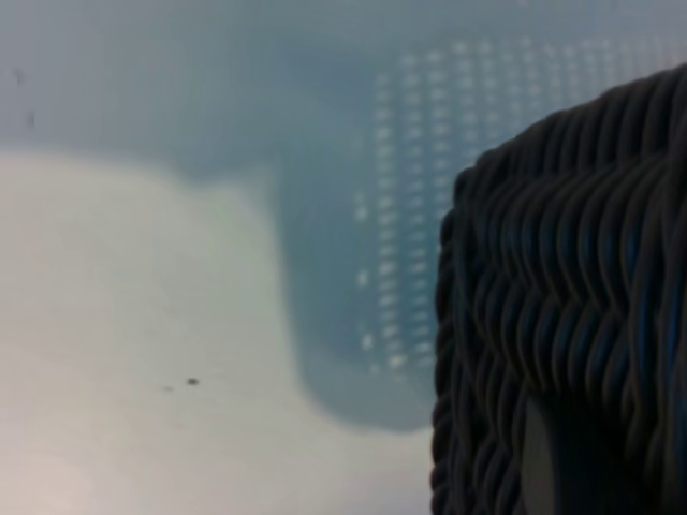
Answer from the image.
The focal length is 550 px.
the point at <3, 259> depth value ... 18.5 centimeters.
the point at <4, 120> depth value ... 18.1 centimeters.
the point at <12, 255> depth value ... 18.6 centimeters.
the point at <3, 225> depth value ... 18.4 centimeters.
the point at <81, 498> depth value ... 20.0 centimeters.
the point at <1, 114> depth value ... 18.1 centimeters.
